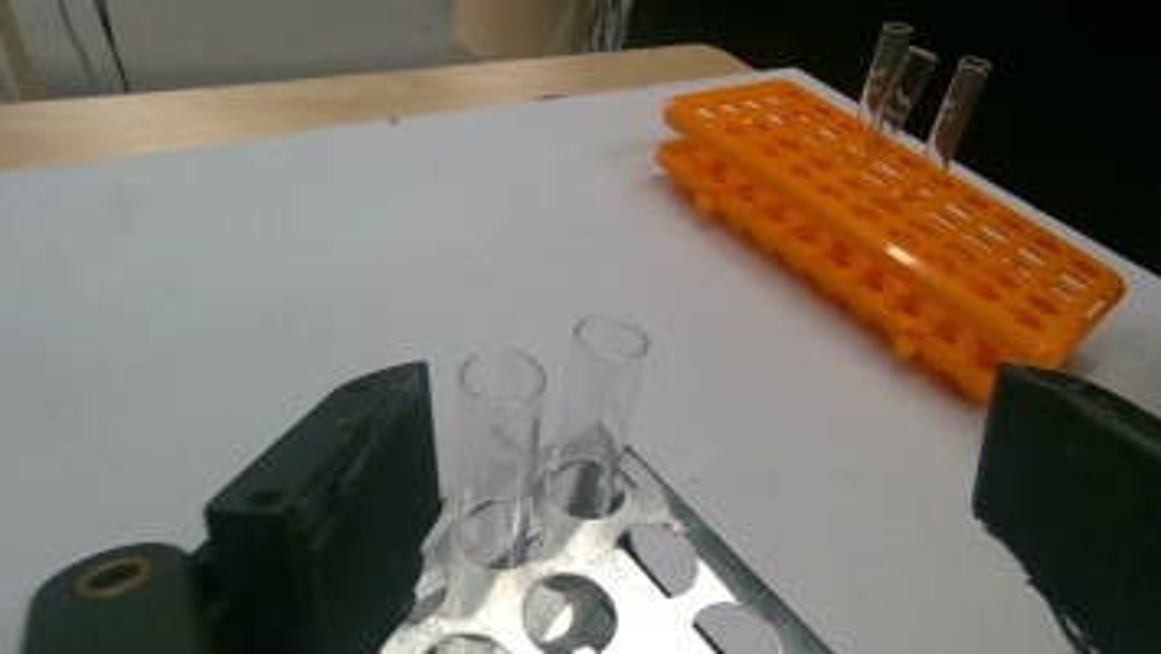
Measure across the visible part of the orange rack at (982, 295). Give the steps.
Physical span ≈ 23.7 cm
Opposite edges: (668, 109), (1068, 351)
Span in pixels = √((1068 - 668)² + (351 - 109)²) = 468 px
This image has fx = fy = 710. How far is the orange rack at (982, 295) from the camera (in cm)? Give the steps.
Depth = focal length × physical span / span in pixels = 710 × 23.7 / 468 = 36.0 cm
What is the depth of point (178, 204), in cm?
31.3
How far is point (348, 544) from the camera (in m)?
0.074
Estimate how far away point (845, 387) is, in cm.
33.1
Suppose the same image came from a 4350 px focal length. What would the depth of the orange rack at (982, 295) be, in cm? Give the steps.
Depth = focal length × physical span / span in pixels = 4350 × 23.7 / 468 = 220.3 cm
